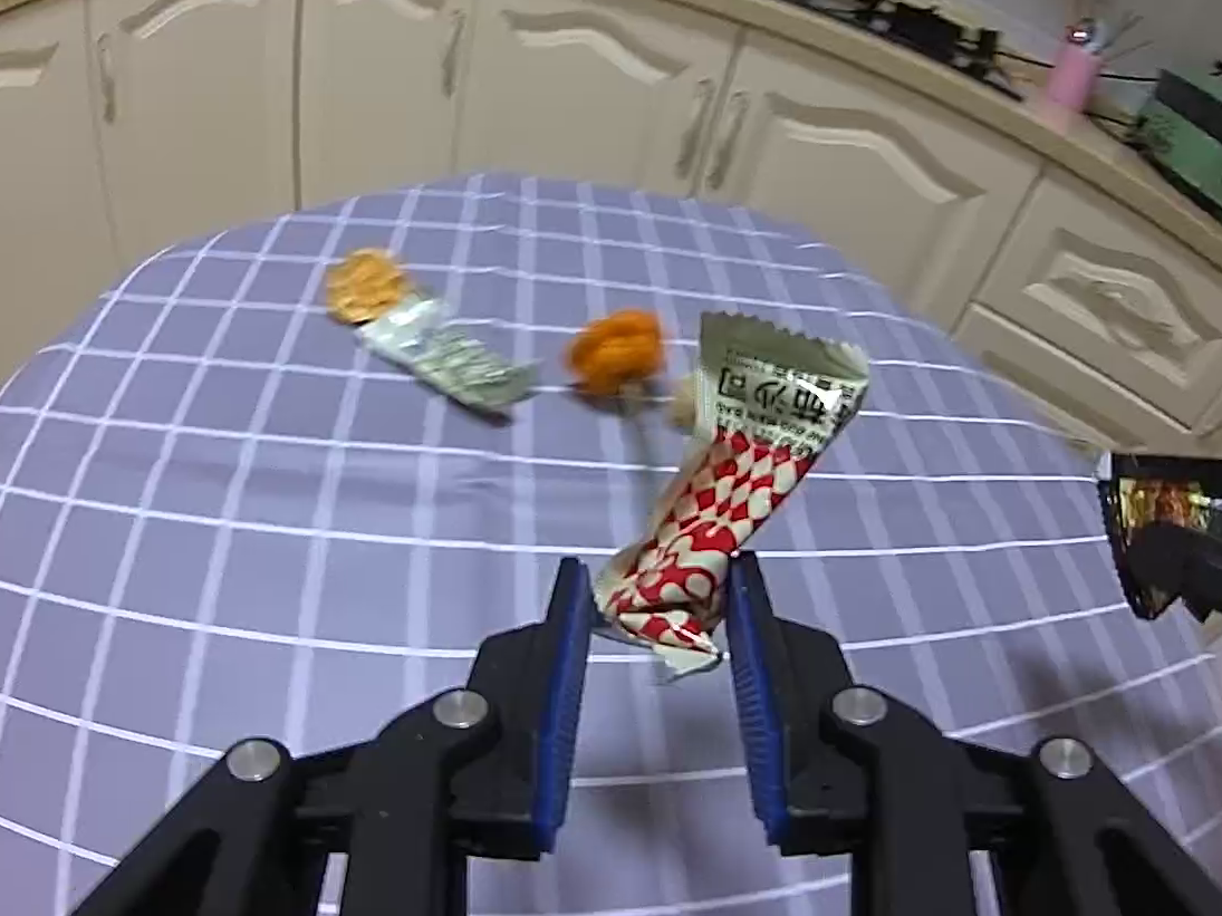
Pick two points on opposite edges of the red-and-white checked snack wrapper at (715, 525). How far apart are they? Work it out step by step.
Physical span: about 6.2 cm
Edge pixels: (662, 659), (792, 333)
Span in the image = sqrt((792 - 662)^2 + (659 - 333)^2) = 351 px
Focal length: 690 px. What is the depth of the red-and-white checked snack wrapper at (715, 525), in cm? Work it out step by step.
Depth = focal length * physical span / span in the image = 690 * 6.2 / 351 = 12.2 cm
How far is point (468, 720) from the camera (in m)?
0.07
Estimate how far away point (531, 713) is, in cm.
7.6
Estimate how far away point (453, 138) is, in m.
1.01
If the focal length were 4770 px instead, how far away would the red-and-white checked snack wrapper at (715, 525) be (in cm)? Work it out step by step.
Depth = focal length * physical span / span in the image = 4770 * 6.2 / 351 = 84.3 cm
